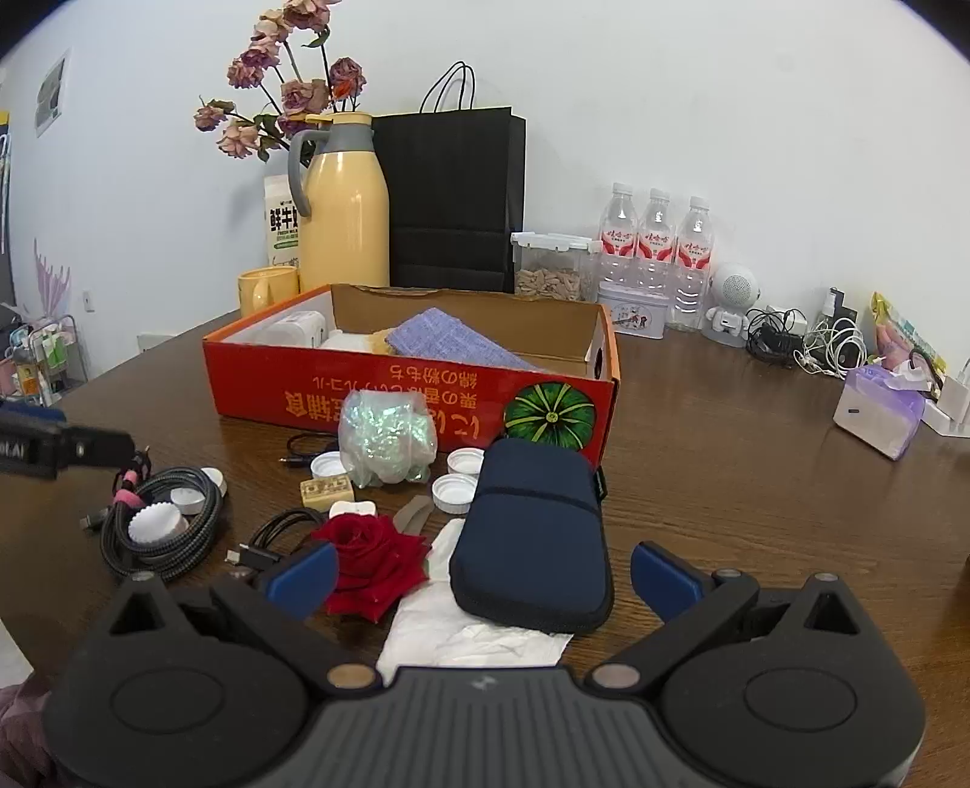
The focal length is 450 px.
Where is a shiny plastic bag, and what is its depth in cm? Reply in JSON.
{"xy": [384, 437], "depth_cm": 25.3}
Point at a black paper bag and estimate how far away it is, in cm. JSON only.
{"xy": [451, 200], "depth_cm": 62.3}
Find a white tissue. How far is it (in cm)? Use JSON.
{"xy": [467, 631], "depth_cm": 17.4}
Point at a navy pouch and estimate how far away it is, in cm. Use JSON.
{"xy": [530, 527], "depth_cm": 21.1}
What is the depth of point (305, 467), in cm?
29.4
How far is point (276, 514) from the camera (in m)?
0.23
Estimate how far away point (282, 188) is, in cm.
61.8
